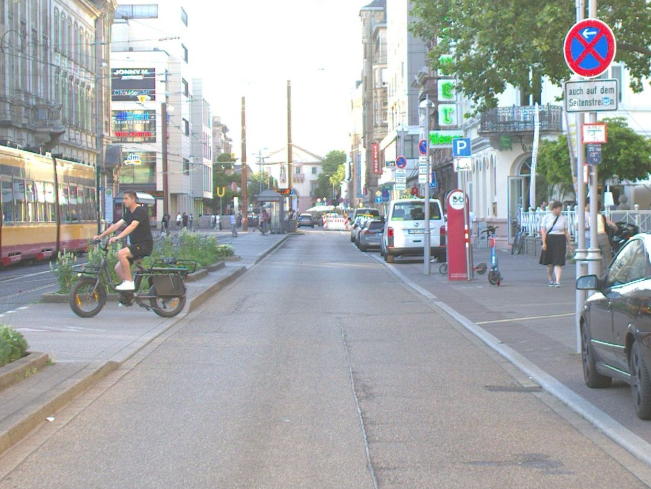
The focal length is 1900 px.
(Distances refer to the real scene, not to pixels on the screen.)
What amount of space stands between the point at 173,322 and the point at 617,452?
48.3 feet

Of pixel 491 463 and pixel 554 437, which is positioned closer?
pixel 491 463

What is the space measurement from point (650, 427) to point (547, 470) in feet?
7.76

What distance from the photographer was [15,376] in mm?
15357

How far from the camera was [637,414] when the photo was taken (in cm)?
1478

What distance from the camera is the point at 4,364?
633 inches

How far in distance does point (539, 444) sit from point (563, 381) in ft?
16.0

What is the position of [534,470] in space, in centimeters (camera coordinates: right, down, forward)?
(130, 140, 1184)

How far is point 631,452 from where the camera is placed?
12.7 m

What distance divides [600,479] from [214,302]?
2058cm

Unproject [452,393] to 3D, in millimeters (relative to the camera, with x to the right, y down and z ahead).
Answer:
(1109, 1293, 16663)

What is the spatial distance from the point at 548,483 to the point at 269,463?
1809 mm

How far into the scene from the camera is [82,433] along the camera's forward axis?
43.7ft

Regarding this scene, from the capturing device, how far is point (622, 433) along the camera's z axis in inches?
535

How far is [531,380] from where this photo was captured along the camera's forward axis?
18.3 meters

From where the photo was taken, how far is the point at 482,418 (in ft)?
48.1

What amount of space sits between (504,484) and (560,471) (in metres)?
0.93

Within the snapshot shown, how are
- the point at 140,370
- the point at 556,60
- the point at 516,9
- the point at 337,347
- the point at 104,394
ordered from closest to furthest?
the point at 104,394, the point at 140,370, the point at 337,347, the point at 516,9, the point at 556,60

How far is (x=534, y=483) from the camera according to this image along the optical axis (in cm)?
1111

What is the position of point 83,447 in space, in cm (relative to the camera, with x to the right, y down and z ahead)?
(-159, 132, 1253)

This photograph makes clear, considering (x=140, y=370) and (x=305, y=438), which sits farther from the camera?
(x=140, y=370)

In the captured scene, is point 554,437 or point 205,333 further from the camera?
point 205,333

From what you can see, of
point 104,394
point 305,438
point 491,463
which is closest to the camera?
point 491,463
